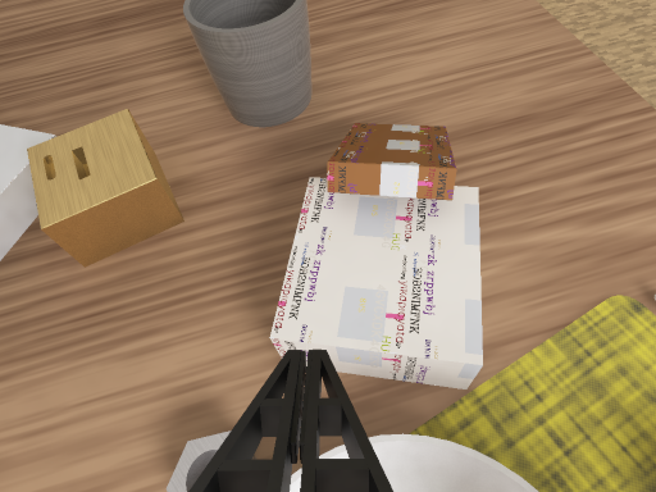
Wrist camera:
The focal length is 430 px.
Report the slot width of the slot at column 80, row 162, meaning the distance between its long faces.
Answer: approximately 0.3 inches
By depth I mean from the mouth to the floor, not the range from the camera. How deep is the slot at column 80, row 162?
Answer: approximately 0.6 inches
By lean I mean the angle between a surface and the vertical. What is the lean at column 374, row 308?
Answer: approximately 90 deg
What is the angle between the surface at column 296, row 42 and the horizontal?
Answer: approximately 87 deg
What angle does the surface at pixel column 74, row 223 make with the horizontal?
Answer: approximately 89 deg
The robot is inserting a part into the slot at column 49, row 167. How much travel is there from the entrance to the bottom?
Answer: approximately 0.3 inches
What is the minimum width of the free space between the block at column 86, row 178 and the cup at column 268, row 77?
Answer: approximately 2.7 inches
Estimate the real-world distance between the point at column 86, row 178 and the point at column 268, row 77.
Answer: approximately 5.8 inches
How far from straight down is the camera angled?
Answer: approximately 33 deg
